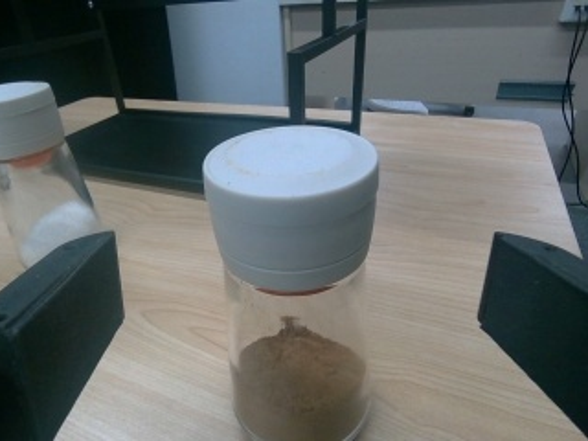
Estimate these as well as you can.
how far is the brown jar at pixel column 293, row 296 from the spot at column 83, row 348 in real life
85 mm
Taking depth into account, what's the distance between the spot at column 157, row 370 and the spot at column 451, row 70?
1643 mm
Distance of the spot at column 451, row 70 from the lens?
1583 mm
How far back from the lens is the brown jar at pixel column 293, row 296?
149 mm
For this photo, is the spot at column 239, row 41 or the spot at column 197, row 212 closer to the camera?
The spot at column 197, row 212
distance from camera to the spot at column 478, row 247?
352 mm
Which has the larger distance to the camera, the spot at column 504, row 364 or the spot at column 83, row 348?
The spot at column 504, row 364
